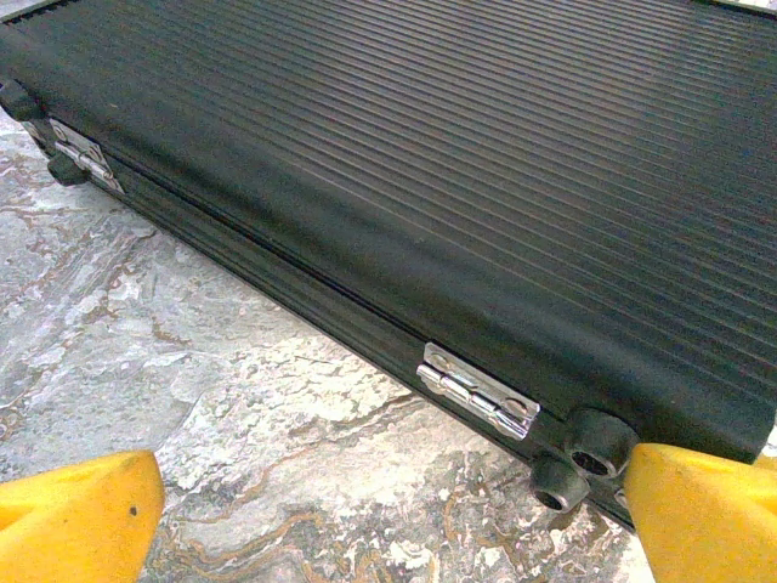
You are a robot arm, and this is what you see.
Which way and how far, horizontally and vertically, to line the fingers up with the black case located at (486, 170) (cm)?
right 2.6; up 4.7
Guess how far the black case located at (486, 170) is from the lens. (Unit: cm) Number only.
13.0
